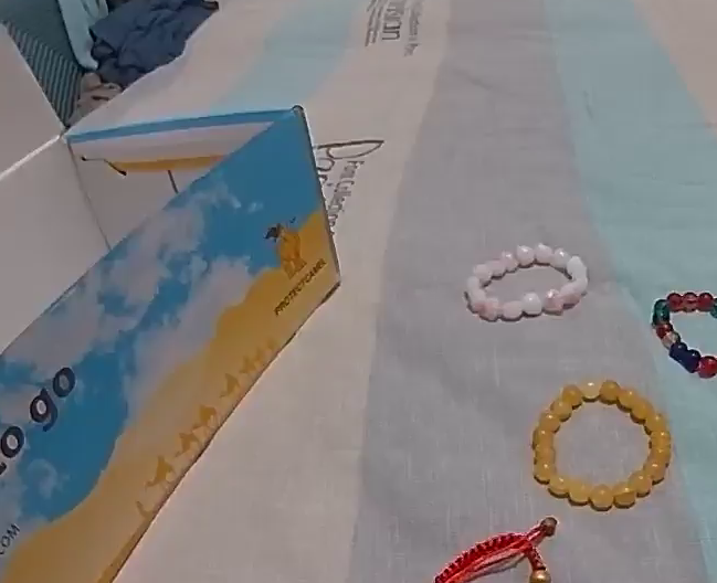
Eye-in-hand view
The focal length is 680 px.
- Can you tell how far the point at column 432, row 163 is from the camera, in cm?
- 58.8 cm
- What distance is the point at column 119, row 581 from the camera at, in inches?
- 11.0 in
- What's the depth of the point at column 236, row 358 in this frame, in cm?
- 35.8 cm
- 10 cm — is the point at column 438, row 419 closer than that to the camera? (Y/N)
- N
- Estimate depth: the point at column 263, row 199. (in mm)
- 361 mm
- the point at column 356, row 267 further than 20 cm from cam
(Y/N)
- Y
